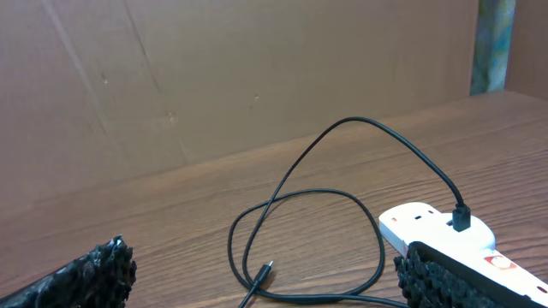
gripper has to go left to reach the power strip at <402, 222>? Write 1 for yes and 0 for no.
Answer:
0
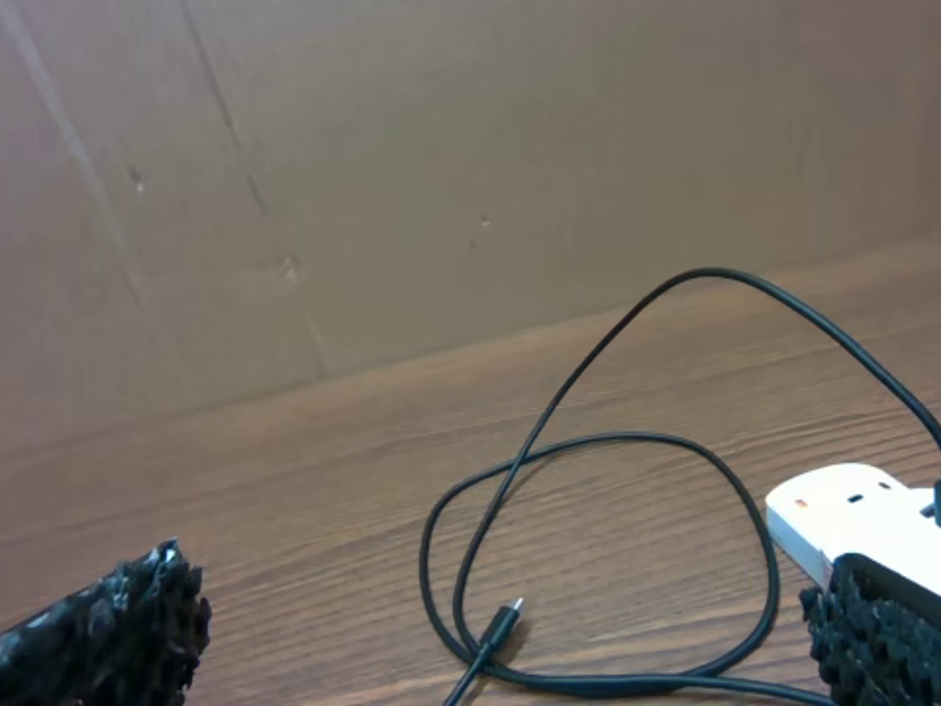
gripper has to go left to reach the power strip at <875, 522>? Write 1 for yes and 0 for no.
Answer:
0
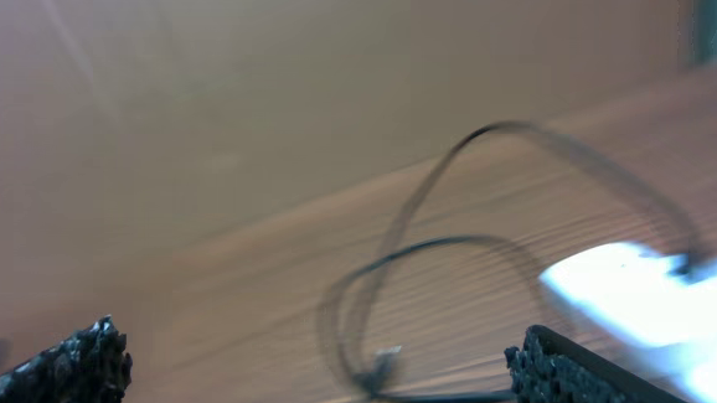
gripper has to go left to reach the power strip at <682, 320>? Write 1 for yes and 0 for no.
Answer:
0
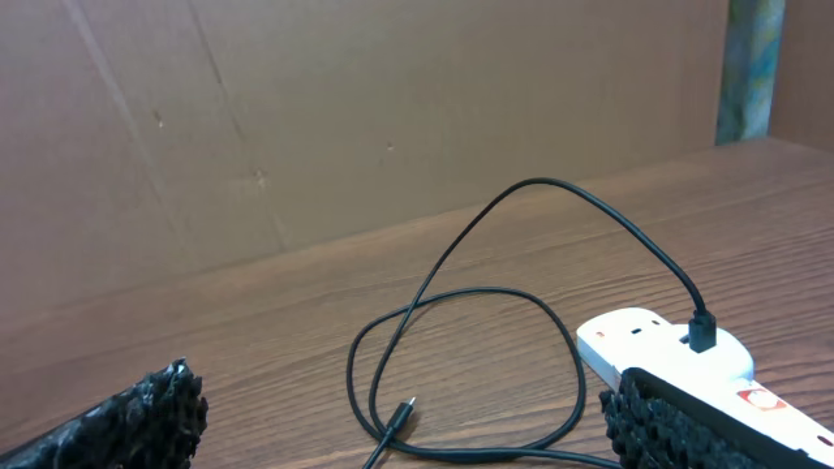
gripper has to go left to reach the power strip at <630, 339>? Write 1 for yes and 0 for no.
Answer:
0
